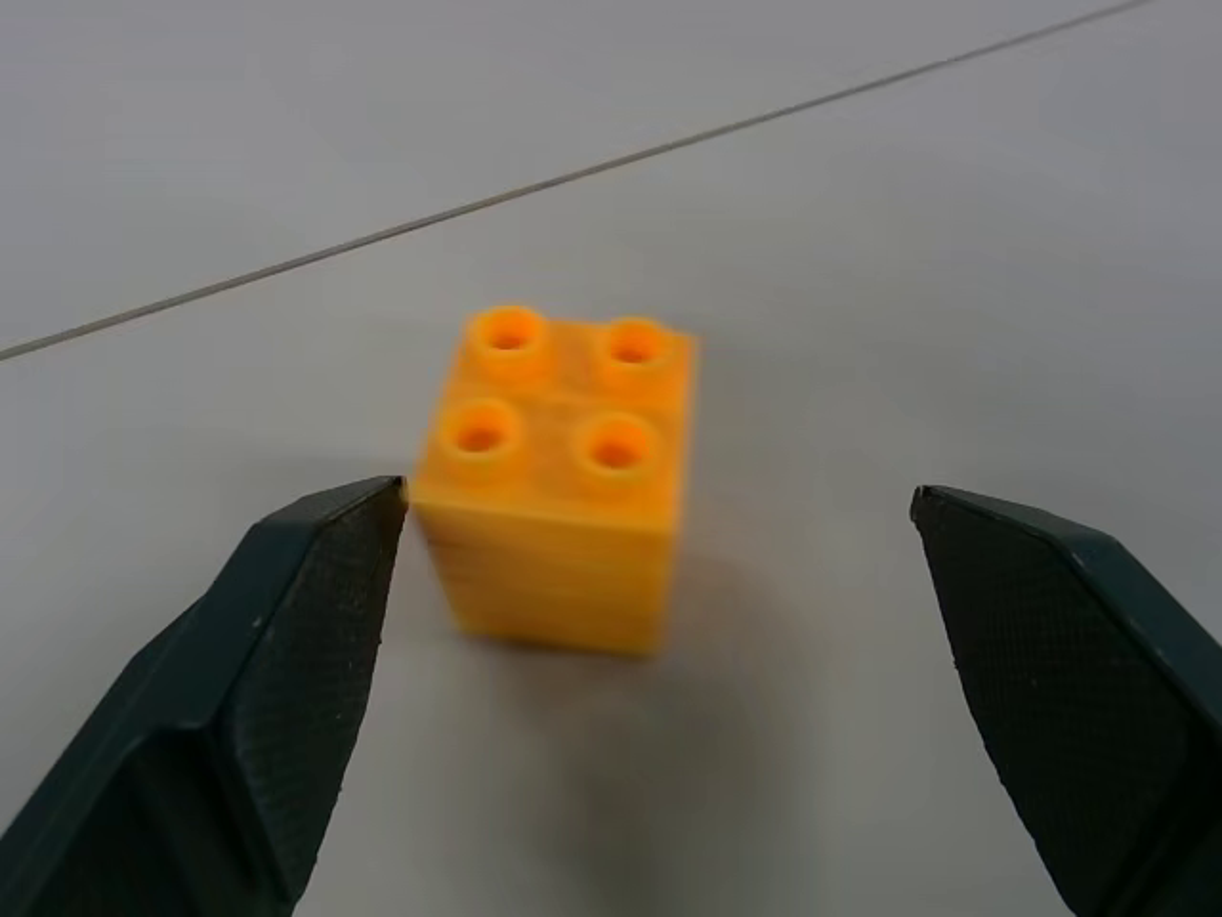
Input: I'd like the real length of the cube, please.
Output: 4.7 centimetres
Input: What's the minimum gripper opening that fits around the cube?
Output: 3.3 centimetres
